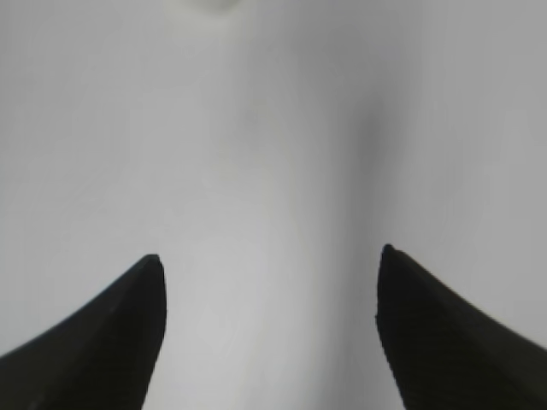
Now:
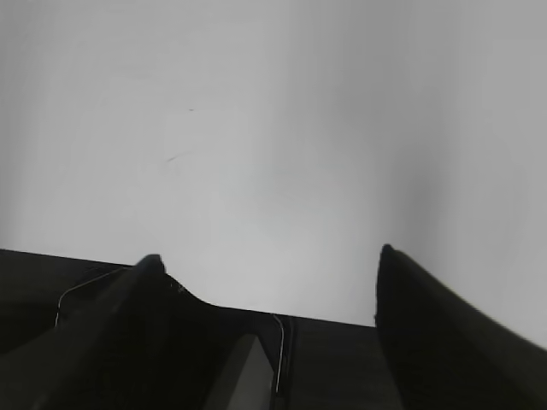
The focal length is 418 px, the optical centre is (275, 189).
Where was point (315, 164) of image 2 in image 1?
[285, 298]
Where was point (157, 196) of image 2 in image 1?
hidden
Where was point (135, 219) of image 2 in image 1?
hidden
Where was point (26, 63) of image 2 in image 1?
out of view
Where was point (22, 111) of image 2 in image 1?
out of view
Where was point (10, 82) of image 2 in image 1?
out of view
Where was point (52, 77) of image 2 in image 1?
out of view
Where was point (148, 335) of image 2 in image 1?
on the gripper
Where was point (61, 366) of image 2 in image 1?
on the gripper
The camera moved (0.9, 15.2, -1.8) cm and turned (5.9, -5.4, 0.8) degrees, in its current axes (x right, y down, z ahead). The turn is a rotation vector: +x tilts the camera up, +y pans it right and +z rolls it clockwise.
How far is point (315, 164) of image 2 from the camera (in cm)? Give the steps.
Same point in image 1: (285, 298)
Lens distortion: small
Corrected for the turn = (285, 298) rotated by (-5.9, 5.4, -0.8) degrees = (328, 346)
Parallax in y = 346 − 164 = 182 px
Pixels from centre = 346 − 189 = 157 px
Depth = (focal length × move down − pixels from centre × move ahead) / parallax = (418 × 15.2 − 157 × (-1.8)) / 182 = (6353.6 − (-282.6)) / 182 = 6636.2 / 182 = 36.5 cm
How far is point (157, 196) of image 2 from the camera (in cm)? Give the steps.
Same point in image 1: hidden, so can't triangulate
Estimated depth ≈ 37.2 cm
